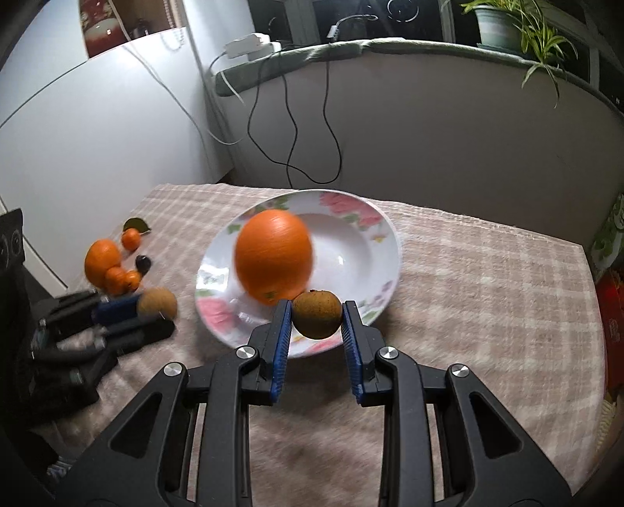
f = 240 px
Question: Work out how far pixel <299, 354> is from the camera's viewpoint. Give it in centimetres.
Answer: approximately 13.5 centimetres

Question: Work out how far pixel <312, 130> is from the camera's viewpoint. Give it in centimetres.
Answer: approximately 52.3 centimetres

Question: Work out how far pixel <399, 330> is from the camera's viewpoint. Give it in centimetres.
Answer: approximately 16.6 centimetres

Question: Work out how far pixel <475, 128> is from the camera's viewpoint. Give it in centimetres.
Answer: approximately 36.2 centimetres

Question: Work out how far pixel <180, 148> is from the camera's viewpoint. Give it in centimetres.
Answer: approximately 54.2 centimetres

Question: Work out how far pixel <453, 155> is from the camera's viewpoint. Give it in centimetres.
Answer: approximately 43.1 centimetres

